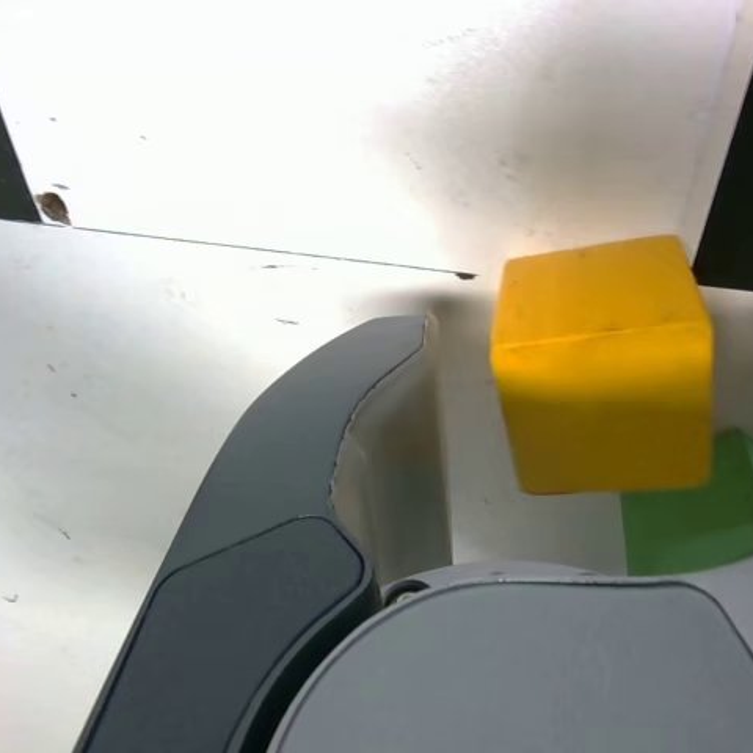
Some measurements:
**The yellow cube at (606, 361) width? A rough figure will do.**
39 mm

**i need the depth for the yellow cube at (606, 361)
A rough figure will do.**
109 mm

